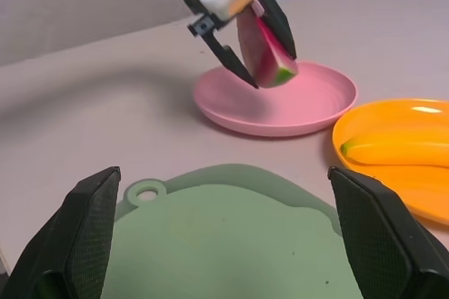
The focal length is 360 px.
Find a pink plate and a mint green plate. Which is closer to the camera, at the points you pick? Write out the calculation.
Pink plate: pixel (300, 107), depth ~ 44.8 cm
Mint green plate: pixel (233, 248), depth ~ 27.7 cm
Compare the depths: 27.7 < 44.8
Answer: mint green plate
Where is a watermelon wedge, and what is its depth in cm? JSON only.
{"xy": [269, 63], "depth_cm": 34.8}
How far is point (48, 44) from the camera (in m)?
1.062
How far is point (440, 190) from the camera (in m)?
0.303
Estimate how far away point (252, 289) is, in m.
0.246
